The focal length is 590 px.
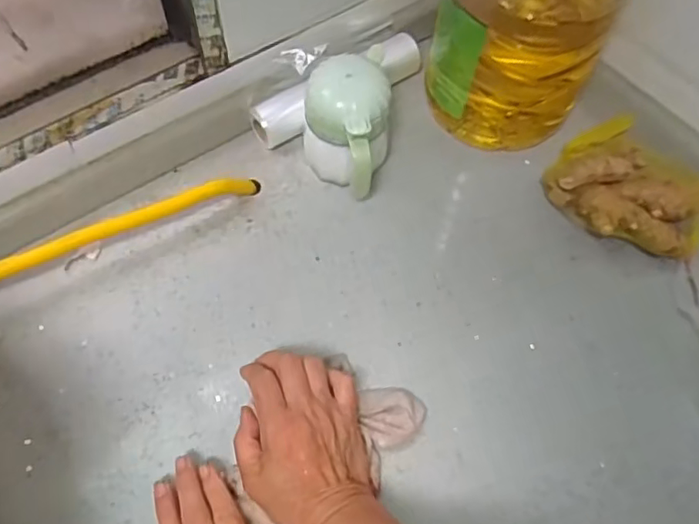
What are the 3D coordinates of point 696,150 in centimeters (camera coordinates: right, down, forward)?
(34.3, -11.1, 61.2)

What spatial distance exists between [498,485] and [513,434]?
0.148 feet

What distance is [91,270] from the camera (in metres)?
0.56

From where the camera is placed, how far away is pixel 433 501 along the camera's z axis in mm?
477

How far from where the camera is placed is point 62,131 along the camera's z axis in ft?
1.69

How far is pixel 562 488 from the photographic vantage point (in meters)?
0.49

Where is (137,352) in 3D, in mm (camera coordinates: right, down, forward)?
(-191, 81, 523)

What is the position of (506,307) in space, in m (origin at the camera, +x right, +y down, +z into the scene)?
(0.146, 0.042, 0.565)

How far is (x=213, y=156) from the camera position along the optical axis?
63.3 centimetres

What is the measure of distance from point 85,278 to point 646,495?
1.708ft

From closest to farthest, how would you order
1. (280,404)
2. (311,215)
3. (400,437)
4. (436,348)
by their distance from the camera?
(280,404)
(400,437)
(436,348)
(311,215)

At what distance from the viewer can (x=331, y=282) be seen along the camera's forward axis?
22.30 inches

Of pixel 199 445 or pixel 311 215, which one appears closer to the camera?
pixel 199 445

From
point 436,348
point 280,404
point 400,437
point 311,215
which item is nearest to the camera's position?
point 280,404

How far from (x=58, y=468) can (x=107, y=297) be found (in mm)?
155

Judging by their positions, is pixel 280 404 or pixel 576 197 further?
pixel 576 197

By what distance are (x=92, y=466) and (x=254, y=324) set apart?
178mm

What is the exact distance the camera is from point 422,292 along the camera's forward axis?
0.56 meters

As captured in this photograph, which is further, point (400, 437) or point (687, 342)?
point (687, 342)

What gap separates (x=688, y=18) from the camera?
0.56 meters

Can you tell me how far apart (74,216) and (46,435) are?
0.673 feet

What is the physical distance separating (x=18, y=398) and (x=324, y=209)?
0.33 meters

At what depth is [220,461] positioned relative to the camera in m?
0.48
